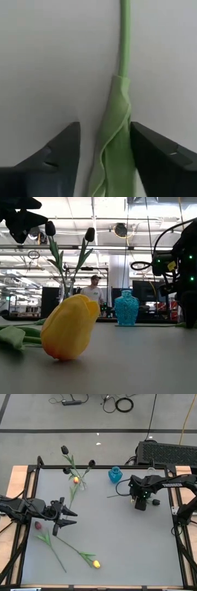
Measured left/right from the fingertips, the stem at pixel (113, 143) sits 0.7 cm to the right.
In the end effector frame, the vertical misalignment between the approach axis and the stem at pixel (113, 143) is 1.3 cm down.
